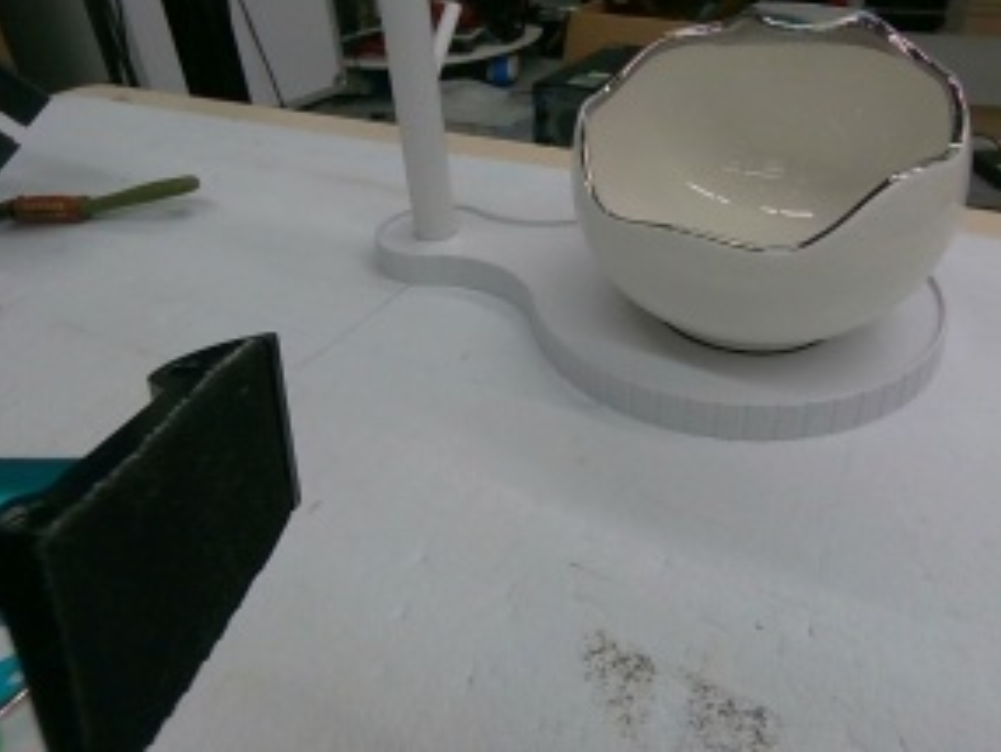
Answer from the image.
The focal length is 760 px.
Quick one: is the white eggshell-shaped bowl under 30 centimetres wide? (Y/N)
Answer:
Y
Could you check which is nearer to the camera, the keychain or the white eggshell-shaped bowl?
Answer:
The white eggshell-shaped bowl, it seems.
